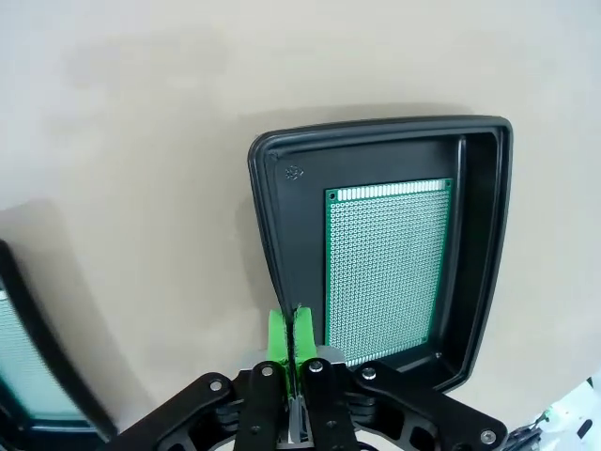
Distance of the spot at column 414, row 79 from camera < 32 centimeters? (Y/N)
Y

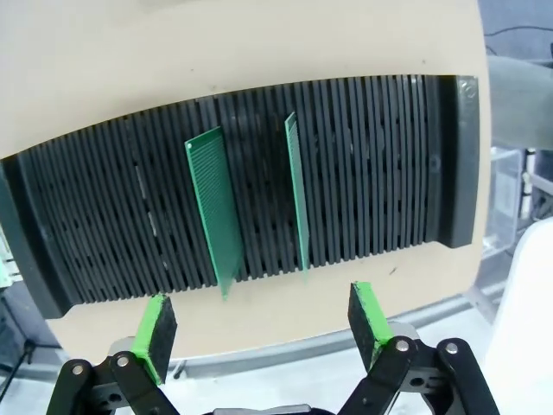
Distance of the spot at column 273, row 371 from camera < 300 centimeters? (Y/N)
Y

